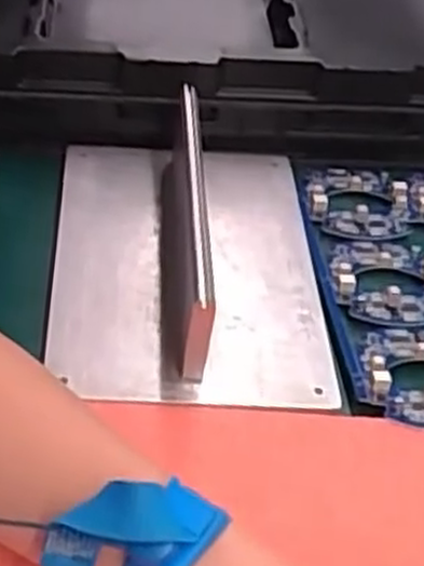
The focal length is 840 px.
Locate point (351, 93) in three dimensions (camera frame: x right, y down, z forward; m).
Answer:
(0.083, -0.114, 0.523)

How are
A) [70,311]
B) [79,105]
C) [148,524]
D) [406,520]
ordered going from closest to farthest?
1. [148,524]
2. [406,520]
3. [70,311]
4. [79,105]

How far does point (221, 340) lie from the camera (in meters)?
0.418

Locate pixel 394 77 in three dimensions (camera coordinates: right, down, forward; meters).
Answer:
(0.108, -0.123, 0.519)

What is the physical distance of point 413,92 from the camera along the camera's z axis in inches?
20.80

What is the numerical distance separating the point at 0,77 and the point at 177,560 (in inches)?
12.87

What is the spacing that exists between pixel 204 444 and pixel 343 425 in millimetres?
65

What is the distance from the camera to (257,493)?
0.362 metres

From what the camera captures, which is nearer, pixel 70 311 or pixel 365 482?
pixel 365 482

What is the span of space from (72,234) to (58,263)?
2.8 cm

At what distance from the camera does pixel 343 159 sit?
1.790 feet

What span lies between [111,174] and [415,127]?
192mm

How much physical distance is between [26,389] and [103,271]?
0.137 metres

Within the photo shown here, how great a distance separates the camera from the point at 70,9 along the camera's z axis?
1.889 feet

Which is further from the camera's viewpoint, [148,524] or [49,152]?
[49,152]

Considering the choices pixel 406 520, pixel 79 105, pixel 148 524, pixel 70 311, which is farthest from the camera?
pixel 79 105

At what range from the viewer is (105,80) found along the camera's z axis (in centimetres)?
49.8

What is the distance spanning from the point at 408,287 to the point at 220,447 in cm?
15.6

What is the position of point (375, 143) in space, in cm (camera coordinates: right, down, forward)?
(10.2, -8.8, 54.4)

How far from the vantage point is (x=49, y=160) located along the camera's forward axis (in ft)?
1.716

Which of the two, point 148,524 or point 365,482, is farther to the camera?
point 365,482

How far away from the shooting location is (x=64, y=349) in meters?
0.396

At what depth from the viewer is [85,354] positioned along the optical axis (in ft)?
1.299
